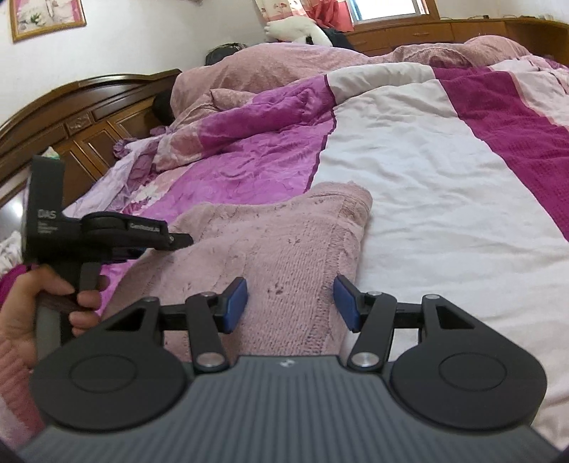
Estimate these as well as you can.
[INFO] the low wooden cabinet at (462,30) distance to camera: 55.1 inches
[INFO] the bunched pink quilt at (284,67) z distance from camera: 37.7 inches
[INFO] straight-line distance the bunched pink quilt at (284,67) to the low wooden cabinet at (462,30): 70.6 inches
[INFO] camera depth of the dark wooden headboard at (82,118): 40.3 inches
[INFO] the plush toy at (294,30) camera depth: 73.5 inches
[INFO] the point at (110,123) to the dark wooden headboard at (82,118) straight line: 7.1 inches
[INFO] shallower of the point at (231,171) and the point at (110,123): The point at (231,171)
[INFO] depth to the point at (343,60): 40.6 inches
